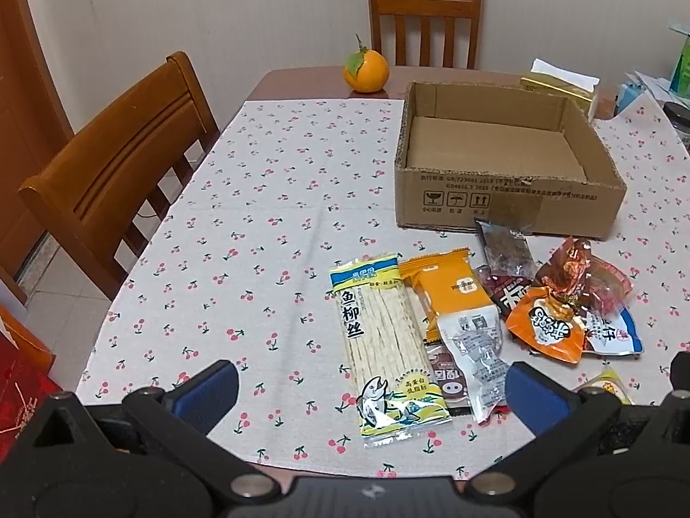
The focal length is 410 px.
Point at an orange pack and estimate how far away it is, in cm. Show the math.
Location: (446, 283)
Opposite edges: (421, 301), (477, 280)
Span in pixels = √((477 − 421)² + (301 − 280)²) = 60 px
Real span ≈ 5.5 cm
Depth = focal length × real span ÷ span in pixels = 410 × 5.5 ÷ 60 = 37.6 cm
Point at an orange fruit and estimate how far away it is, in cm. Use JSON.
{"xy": [366, 70], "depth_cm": 65.1}
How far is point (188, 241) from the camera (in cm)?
44.9
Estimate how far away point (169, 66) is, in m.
0.559
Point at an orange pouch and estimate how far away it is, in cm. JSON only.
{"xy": [547, 323], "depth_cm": 33.9}
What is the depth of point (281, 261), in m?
0.422
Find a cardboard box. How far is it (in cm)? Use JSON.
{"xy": [513, 157], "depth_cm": 52.3}
